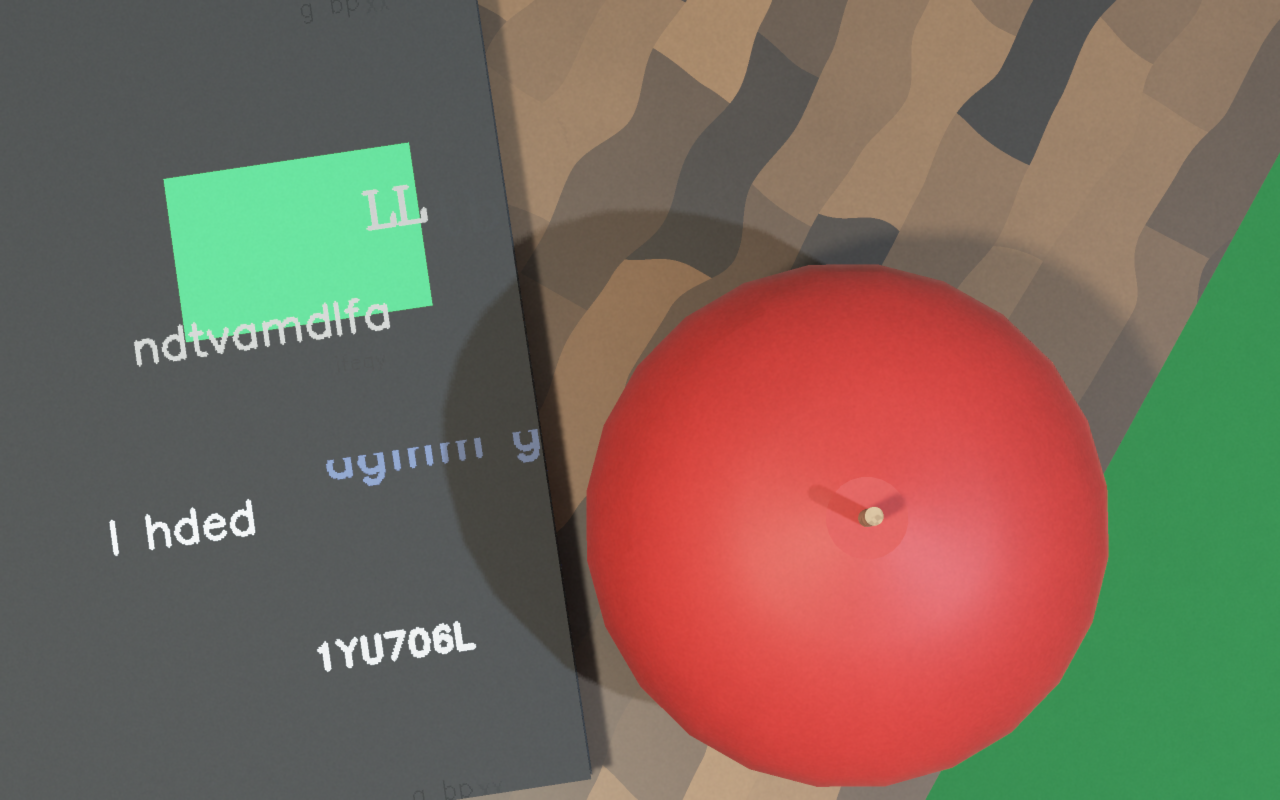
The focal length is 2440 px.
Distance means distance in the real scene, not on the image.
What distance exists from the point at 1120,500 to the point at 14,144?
0.970 meters

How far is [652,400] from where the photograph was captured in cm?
35.6

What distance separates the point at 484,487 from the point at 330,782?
0.054m

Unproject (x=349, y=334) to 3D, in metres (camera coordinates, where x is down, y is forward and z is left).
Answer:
(-0.011, 0.401, 0.048)

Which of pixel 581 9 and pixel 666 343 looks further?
pixel 581 9

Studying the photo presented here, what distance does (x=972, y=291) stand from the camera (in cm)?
41.3

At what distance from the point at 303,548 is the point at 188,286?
0.047 meters

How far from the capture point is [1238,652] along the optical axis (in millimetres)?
1293

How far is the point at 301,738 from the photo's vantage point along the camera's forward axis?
1.300 ft

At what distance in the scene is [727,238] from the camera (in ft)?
1.356

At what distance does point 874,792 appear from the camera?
407mm

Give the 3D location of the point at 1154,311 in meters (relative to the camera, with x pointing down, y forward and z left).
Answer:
(-0.015, 0.413, -0.087)

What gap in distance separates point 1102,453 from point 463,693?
11.4 cm

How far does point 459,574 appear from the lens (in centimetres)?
39.8

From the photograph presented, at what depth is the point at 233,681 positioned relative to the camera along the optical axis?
1.303 feet

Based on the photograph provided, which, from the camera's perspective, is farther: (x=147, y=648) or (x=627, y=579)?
(x=147, y=648)

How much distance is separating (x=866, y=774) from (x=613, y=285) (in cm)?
10.0

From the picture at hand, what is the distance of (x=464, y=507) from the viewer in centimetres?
39.9

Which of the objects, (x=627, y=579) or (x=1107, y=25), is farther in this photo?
(x=1107, y=25)

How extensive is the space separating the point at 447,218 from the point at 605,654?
0.077 metres

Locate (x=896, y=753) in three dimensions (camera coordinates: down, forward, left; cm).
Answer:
(5.1, 35.1, -3.7)
